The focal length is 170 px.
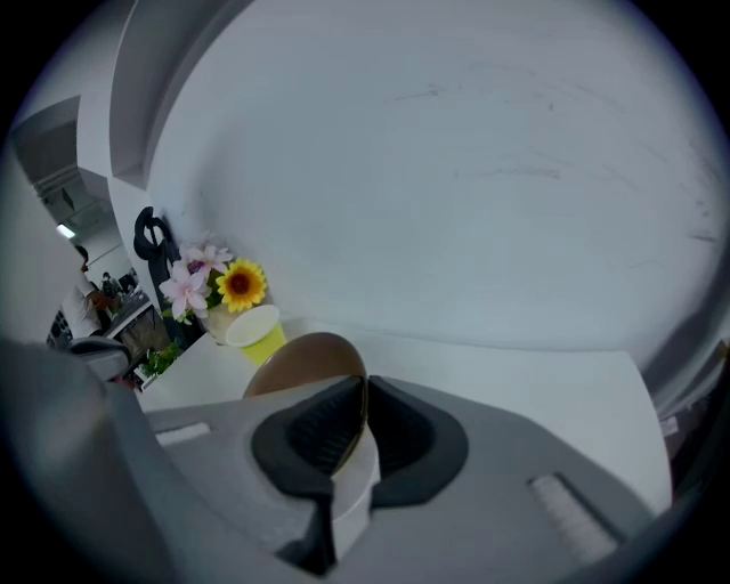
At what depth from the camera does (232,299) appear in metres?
0.238

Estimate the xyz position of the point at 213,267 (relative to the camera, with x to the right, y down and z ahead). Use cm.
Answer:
(-24.5, -3.9, 22.2)

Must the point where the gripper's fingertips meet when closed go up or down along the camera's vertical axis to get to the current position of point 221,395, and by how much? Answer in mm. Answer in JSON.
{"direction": "down", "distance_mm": 97}

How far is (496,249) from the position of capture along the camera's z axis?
0.459ft

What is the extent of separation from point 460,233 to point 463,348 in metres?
0.143

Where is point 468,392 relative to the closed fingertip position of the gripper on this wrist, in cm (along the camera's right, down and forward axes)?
(11.3, 5.3, 4.4)

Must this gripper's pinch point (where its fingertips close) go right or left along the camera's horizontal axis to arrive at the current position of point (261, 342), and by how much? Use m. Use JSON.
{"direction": "left", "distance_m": 0.111}

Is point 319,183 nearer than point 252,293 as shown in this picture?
Yes

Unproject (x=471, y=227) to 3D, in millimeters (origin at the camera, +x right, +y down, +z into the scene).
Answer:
(97, -59, 140)

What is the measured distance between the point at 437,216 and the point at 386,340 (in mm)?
171

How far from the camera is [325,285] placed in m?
0.247

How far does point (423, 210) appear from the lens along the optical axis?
0.487ft

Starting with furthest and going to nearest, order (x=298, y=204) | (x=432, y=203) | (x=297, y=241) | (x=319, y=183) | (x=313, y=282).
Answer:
(x=313, y=282), (x=297, y=241), (x=298, y=204), (x=319, y=183), (x=432, y=203)

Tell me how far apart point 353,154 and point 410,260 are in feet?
0.402

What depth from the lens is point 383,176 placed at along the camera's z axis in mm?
144

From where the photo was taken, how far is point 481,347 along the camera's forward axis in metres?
0.193

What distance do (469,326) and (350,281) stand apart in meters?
0.163

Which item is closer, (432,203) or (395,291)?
(432,203)

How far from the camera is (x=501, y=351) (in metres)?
0.178

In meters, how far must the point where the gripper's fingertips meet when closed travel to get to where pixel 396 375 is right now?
0.102

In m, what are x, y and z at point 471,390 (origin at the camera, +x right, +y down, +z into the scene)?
(0.111, 0.105, 0.151)

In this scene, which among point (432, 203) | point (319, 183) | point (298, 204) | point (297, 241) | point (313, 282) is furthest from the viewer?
point (313, 282)

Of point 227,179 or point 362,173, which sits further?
point 227,179

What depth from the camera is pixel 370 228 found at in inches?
7.01

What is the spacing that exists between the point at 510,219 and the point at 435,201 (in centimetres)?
7.1

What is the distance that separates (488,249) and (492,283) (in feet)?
0.126

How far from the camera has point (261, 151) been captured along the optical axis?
16.5 cm
